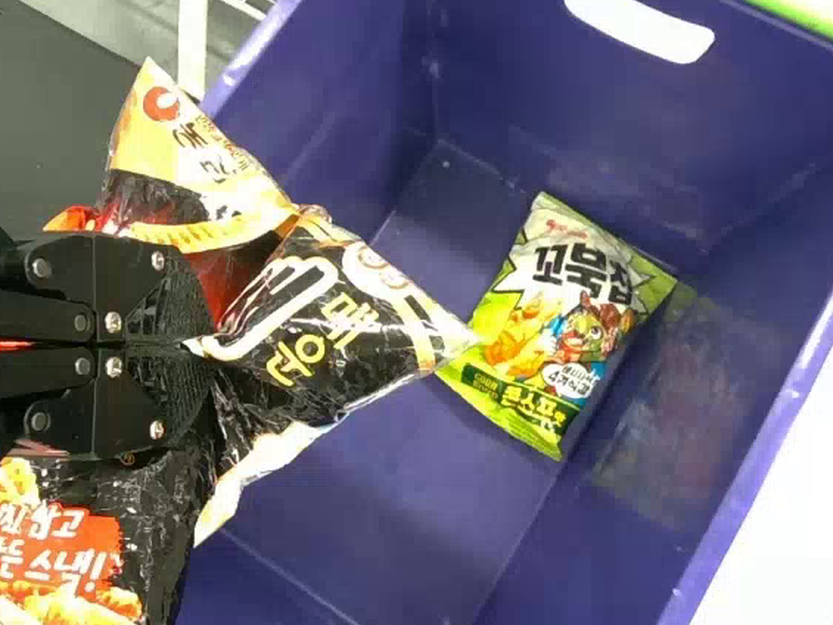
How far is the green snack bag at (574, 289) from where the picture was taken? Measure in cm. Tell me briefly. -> Estimated at 35.2 cm.
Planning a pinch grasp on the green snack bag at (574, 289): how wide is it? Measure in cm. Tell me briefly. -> About 8.5 cm.
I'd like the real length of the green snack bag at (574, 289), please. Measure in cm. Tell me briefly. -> 13.7 cm, roughly.
